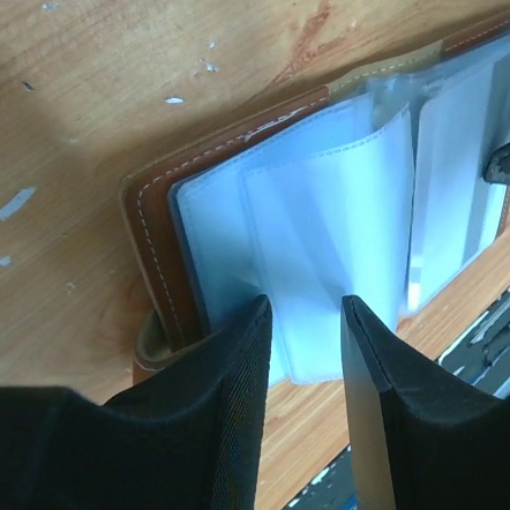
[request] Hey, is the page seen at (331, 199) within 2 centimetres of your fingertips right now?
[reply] no
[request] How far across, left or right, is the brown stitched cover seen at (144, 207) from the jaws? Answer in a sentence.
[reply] The lateral offset of the brown stitched cover seen at (144, 207) from the gripper fingertips is 3.3 centimetres to the left.
